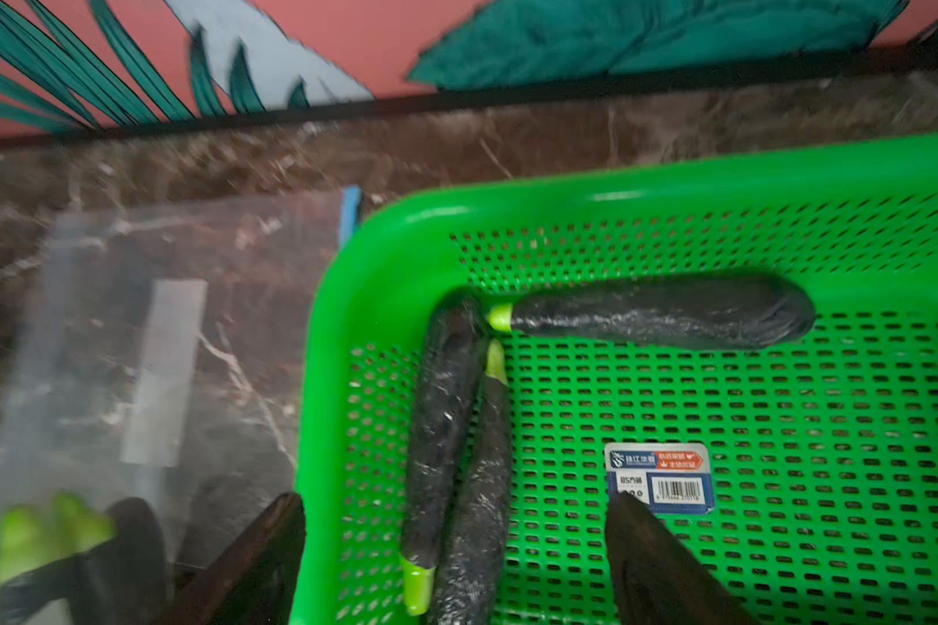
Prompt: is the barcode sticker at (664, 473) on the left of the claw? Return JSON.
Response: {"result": false}

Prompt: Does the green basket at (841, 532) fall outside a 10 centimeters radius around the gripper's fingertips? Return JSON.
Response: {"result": true}

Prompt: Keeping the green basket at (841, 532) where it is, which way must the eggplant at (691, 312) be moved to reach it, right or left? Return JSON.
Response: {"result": "right"}

